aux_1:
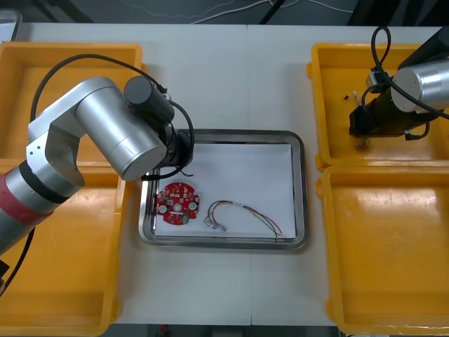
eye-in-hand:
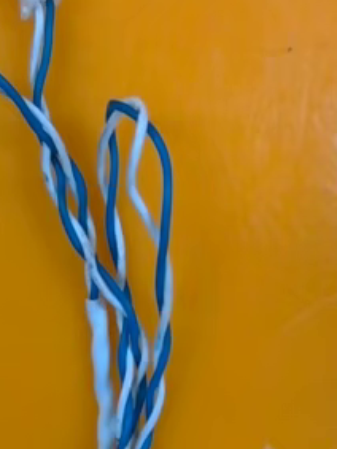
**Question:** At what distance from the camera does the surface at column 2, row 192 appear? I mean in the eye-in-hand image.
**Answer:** The scene depth at the surface at column 2, row 192 is 9.1 cm.

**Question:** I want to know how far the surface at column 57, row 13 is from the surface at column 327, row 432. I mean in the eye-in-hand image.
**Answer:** As the crow flies, the surface at column 57, row 13 to the surface at column 327, row 432 is 7.5 cm.

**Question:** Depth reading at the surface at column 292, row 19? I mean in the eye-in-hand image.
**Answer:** Relative to the camera, the surface at column 292, row 19 sits at a depth of 9.7 cm.

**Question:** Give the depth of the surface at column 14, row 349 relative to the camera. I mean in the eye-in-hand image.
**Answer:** The camera is separated from the surface at column 14, row 349 by 9.2 cm.

